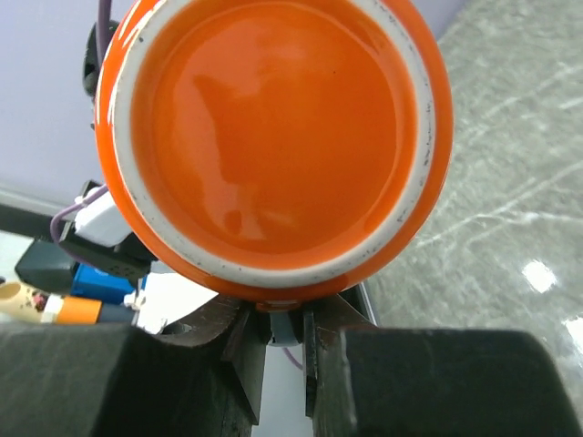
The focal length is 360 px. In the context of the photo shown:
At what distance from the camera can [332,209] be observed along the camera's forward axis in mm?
83

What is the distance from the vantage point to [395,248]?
0.276 feet

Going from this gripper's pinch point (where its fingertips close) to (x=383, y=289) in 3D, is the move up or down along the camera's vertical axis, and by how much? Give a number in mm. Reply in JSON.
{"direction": "down", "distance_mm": 98}

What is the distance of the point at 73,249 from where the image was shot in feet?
1.453

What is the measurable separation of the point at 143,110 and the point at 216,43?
0.070 ft

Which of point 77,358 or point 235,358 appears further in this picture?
point 235,358

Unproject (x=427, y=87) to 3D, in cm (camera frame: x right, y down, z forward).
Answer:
(2.8, -2.8, 7.7)

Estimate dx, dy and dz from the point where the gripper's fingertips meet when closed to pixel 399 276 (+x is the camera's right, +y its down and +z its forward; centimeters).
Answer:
(16.1, 7.4, 40.3)

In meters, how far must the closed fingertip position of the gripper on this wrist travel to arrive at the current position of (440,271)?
0.393

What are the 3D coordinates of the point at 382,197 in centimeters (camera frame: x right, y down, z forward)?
(1.9, -0.5, 8.2)

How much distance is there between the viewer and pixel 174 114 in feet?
0.258

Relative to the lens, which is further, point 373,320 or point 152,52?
point 373,320

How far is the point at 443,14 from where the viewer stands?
24.62 inches

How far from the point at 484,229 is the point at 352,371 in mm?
470

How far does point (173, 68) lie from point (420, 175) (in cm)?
5.9

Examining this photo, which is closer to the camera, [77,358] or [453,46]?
[77,358]

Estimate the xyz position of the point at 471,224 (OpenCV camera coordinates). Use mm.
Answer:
(224, 10, 462)

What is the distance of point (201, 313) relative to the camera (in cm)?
8.4

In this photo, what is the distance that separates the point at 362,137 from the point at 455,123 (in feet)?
1.721

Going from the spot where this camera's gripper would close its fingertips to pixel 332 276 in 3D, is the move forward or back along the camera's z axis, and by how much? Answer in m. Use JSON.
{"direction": "back", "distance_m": 0.067}

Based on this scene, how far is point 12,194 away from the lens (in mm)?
742

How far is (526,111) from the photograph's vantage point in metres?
0.438

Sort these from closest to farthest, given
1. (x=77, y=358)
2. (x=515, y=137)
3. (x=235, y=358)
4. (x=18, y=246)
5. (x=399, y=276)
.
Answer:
(x=77, y=358)
(x=235, y=358)
(x=515, y=137)
(x=399, y=276)
(x=18, y=246)

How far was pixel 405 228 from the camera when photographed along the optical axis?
0.082m

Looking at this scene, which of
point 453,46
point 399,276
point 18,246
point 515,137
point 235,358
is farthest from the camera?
point 18,246

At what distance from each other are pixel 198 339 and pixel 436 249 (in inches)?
19.17

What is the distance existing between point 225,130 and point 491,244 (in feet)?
1.415
